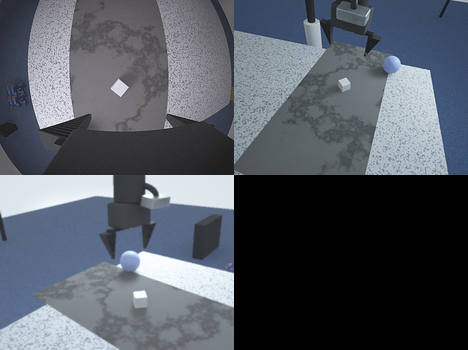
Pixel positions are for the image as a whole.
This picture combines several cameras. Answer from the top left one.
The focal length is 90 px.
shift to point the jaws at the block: 12 mm left, then 26 mm up.
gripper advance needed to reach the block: 111 mm.
